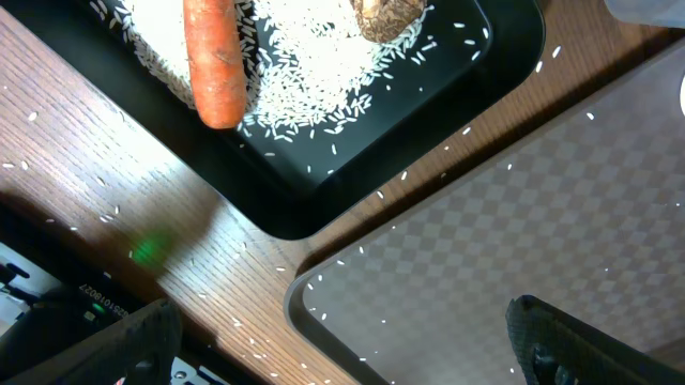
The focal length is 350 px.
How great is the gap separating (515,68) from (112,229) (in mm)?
289

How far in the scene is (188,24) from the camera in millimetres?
171

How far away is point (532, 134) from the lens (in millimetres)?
227

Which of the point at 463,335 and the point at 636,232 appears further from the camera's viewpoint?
the point at 463,335

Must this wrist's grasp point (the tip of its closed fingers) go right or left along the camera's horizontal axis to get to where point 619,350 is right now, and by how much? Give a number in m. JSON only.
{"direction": "right", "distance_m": 0.051}

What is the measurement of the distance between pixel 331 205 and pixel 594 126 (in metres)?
0.180

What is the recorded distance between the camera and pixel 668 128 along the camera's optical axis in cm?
22.8

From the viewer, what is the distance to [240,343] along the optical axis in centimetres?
31.9

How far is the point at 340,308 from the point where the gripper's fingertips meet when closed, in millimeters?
211

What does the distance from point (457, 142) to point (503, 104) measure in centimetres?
3.6

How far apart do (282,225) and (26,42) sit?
0.180 meters

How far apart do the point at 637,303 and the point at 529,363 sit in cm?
30.6

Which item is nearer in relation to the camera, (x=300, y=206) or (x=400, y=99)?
(x=400, y=99)

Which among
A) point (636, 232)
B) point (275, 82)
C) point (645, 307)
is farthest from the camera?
point (645, 307)

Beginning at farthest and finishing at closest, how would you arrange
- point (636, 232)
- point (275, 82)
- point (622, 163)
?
point (636, 232) → point (622, 163) → point (275, 82)

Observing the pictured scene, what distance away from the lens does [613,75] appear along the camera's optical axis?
0.212 meters

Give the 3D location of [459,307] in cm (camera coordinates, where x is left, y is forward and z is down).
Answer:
(-9.9, 29.9, 9.8)

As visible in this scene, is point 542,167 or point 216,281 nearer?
point 542,167

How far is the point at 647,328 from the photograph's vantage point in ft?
1.043

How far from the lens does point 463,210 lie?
25.4 centimetres

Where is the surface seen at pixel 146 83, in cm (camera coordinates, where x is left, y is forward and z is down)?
(11.5, 19.9, -6.3)

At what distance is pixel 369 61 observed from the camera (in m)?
0.203

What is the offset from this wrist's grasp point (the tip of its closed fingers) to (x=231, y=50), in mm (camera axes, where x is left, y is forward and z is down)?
(58, 84, -108)

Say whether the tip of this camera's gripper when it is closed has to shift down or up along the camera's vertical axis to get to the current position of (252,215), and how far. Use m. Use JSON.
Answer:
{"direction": "up", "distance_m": 0.020}

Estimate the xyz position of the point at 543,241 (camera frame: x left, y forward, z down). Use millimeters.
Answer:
(-154, 268, 37)

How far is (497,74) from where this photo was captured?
19.0 cm

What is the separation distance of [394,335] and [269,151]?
0.659 feet
